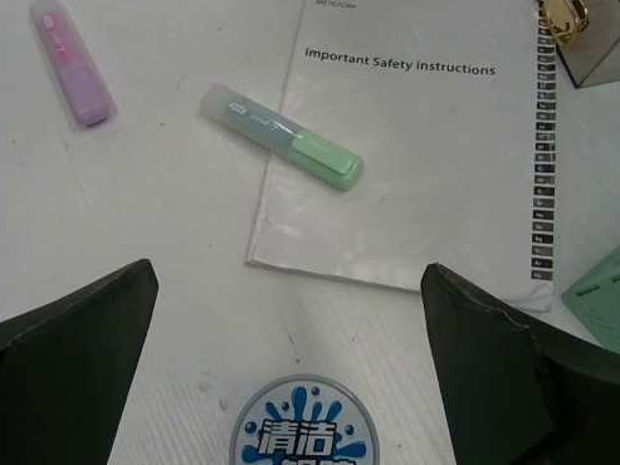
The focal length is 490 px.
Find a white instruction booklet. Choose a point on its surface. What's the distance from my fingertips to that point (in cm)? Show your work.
Where the fingertips would meet: pixel (287, 275), depth ≈ 14.9 cm
White instruction booklet: pixel (410, 126), depth ≈ 33.1 cm
Ahead = object depth − fingertip depth = 33.1 − 14.9 = 18.2 cm
Right of the fingertips ≈ 7.5 cm
Down from the fingertips ≈ -8.0 cm
Straight-line distance = √(ahead² + right² + down²) = √(18.2² + 7.5² + (-8.0)²) = 21.2 cm
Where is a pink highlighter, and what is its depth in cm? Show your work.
Position in the image: (73, 60)
Opposite edges: (52, 70), (87, 53)
Apparent size = √((87 − 52)² + (70 − 53)²) = 39 px
Real size ≈ 2.7 cm
Depth = focal length × real size / apparent size = 490 × 2.7 / 39 = 33.9 cm
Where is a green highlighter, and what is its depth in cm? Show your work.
Position in the image: (283, 136)
Opposite edges: (274, 151), (290, 121)
Apparent size = √((290 − 274)² + (151 − 121)²) = 34 px
Real size ≈ 2.2 cm
Depth = focal length × real size / apparent size = 490 × 2.2 / 34 = 31.7 cm
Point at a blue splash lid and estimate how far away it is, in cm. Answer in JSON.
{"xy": [303, 446], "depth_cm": 20.7}
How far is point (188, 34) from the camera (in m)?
0.368
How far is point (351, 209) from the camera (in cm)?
31.2
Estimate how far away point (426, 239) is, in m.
0.302
